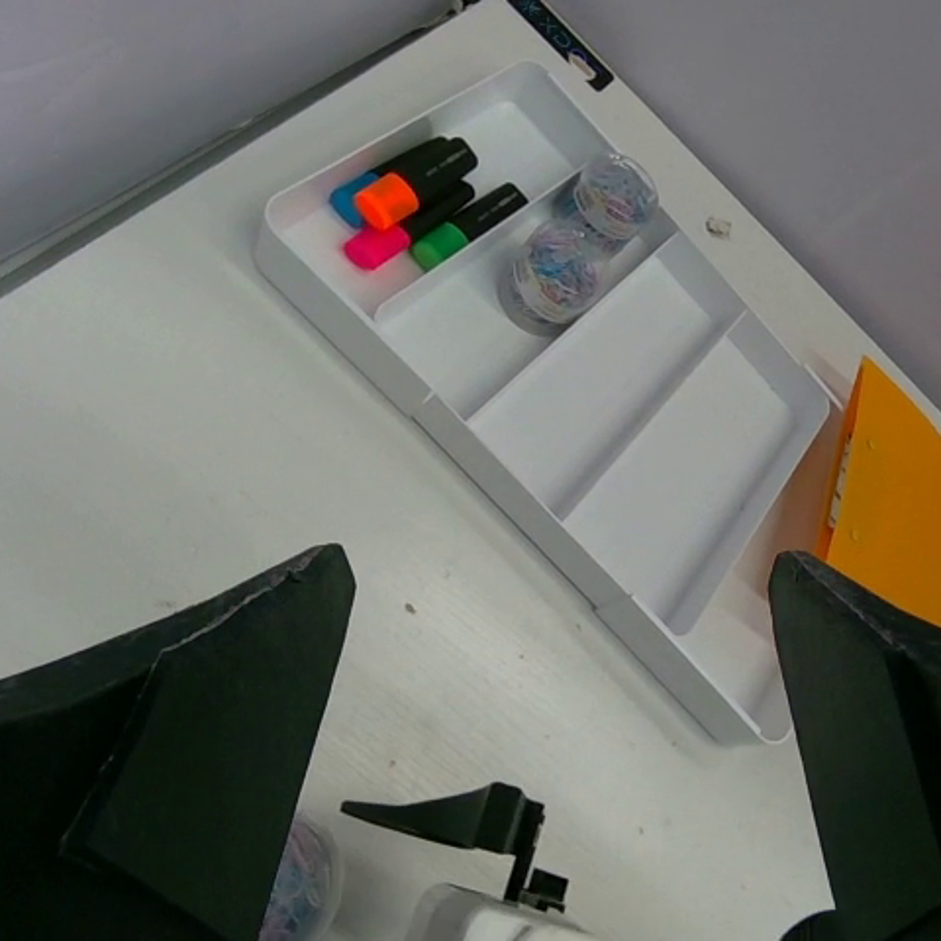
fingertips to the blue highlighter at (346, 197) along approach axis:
350 mm.
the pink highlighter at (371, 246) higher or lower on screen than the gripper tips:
Higher.
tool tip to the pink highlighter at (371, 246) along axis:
324 mm.
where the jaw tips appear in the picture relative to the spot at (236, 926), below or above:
Above.
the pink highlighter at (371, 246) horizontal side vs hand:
Left.
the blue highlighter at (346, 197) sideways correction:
145 mm to the left.
